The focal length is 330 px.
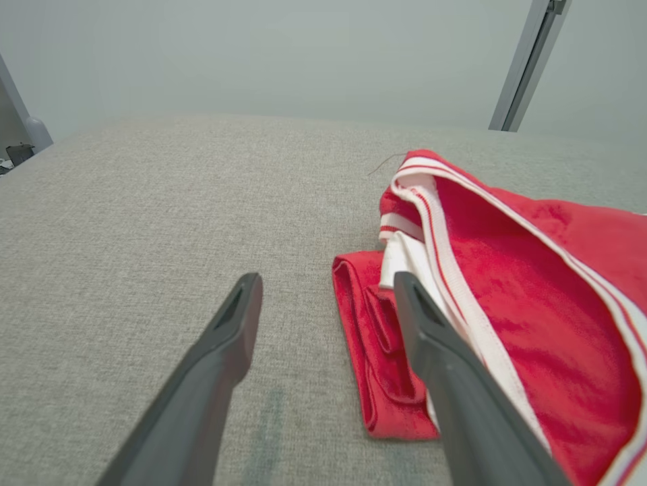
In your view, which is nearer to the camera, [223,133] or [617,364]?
[617,364]

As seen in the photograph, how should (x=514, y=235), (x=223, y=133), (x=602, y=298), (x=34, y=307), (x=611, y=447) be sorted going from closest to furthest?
(x=611, y=447), (x=602, y=298), (x=514, y=235), (x=34, y=307), (x=223, y=133)

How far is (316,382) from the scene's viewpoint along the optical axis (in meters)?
0.144

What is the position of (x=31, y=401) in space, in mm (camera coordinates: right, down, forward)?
(-128, 69, 139)

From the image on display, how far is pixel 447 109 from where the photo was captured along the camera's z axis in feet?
2.132

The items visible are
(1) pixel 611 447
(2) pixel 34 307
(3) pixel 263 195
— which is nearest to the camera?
(1) pixel 611 447

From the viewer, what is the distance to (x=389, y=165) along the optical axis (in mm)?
291

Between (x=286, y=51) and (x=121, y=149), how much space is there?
15.76 inches

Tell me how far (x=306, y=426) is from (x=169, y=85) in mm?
710

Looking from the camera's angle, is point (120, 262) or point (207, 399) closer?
point (207, 399)

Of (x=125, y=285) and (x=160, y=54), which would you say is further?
(x=160, y=54)

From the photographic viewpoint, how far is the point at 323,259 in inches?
7.82

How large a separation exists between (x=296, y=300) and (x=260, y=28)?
582 mm

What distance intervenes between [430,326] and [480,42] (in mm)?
670

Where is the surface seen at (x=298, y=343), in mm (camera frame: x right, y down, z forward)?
(-12, 49, 158)

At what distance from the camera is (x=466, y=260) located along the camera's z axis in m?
0.155

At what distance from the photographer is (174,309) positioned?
0.172 m

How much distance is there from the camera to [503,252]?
15.4cm

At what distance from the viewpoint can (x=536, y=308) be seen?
0.135 m

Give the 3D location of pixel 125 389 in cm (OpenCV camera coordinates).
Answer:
(-8.7, 6.4, 14.3)

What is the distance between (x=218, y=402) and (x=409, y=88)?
2.219ft

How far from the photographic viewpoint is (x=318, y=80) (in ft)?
2.077

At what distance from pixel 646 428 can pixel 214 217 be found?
239 millimetres
